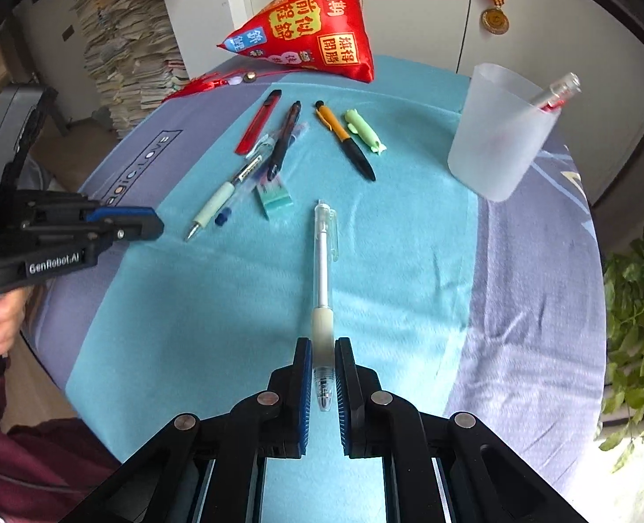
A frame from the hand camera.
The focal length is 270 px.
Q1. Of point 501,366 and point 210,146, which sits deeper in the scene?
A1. point 210,146

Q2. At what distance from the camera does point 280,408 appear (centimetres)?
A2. 7.1

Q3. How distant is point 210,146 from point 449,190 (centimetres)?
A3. 22.3

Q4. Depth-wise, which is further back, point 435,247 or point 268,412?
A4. point 435,247

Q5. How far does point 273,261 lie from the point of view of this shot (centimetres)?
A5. 16.8

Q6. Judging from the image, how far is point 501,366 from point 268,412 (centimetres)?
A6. 13.5

